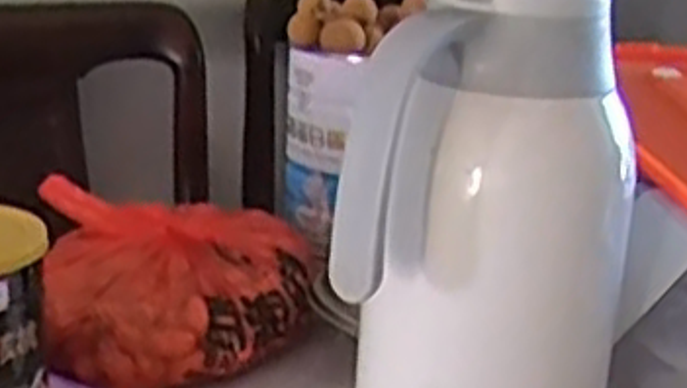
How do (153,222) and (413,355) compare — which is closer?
(413,355)

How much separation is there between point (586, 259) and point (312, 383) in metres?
0.227

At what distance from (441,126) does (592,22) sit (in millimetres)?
89

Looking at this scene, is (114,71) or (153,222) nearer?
(153,222)

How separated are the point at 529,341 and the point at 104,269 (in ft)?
0.946

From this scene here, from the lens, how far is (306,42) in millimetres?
844

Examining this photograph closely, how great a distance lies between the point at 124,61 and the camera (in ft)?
3.978

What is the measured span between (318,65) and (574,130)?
319 millimetres

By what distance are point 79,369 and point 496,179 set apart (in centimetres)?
28.4

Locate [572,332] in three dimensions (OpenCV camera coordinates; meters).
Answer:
(0.113, 0.068, 0.566)

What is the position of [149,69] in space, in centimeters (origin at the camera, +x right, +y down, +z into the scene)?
(-20.0, -12.8, 122.3)

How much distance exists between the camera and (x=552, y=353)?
55.9cm

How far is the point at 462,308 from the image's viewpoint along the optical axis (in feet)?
1.766

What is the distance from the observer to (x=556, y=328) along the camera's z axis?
0.558 meters

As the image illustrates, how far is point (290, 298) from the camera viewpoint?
2.489ft

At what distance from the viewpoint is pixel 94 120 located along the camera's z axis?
3.966 feet

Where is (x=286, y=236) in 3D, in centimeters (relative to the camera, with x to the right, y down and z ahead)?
(-3.9, 2.9, 80.1)

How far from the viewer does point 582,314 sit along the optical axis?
569mm

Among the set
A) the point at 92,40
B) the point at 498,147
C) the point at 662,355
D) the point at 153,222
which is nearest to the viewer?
the point at 498,147

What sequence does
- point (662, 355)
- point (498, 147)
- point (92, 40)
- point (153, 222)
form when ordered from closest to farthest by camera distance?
point (498, 147), point (662, 355), point (153, 222), point (92, 40)

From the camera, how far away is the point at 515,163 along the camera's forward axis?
0.541 m

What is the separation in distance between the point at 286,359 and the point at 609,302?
23.7cm

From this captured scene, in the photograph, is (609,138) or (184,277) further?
(184,277)
